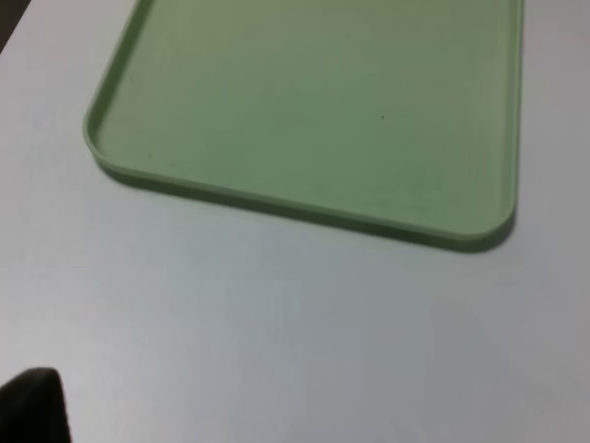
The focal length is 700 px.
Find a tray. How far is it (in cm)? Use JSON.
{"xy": [342, 92], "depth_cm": 46.8}
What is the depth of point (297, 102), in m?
0.46
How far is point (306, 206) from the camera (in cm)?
41.2
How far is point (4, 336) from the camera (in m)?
0.36
